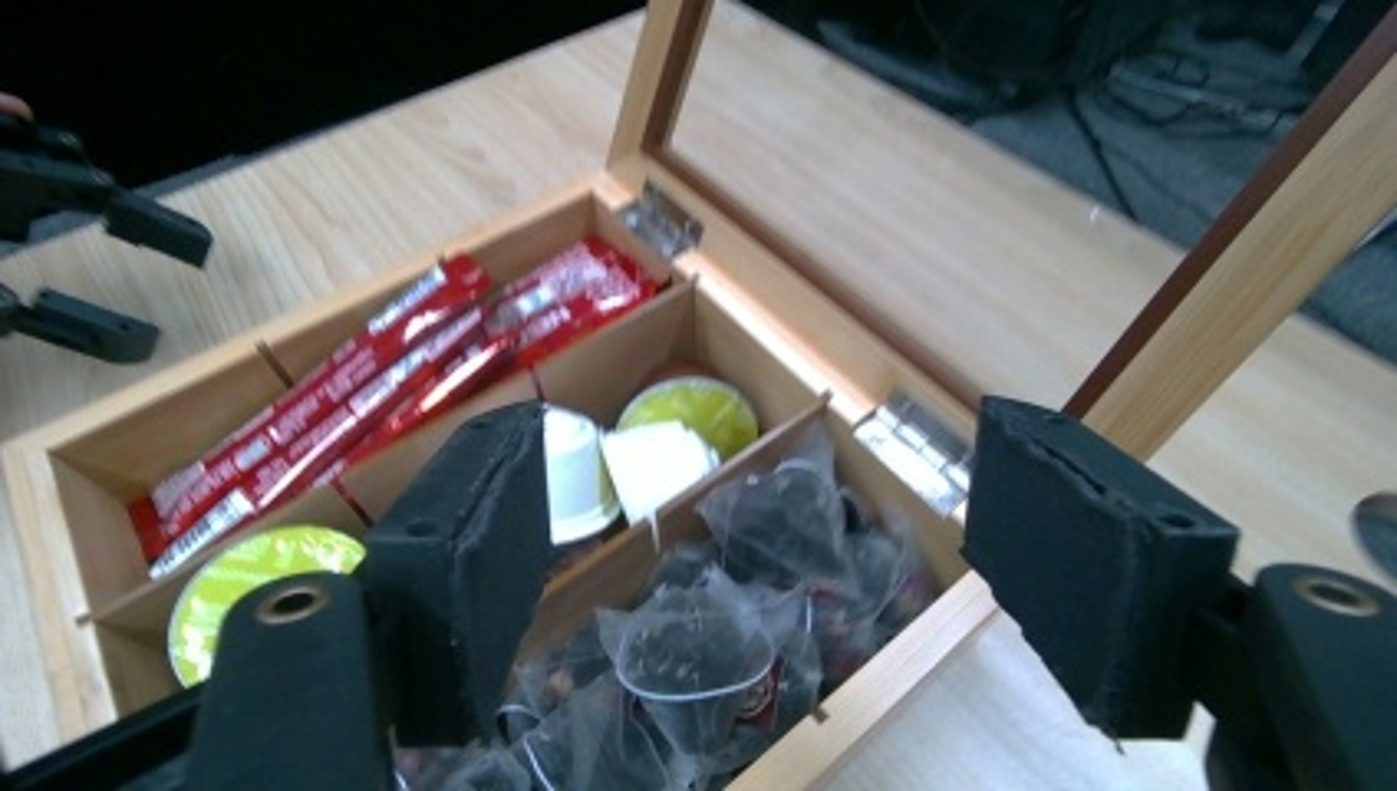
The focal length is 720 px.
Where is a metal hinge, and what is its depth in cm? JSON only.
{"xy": [914, 443], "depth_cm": 22.0}
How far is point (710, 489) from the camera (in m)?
0.213
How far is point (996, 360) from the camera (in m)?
0.210
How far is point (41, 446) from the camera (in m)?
0.224
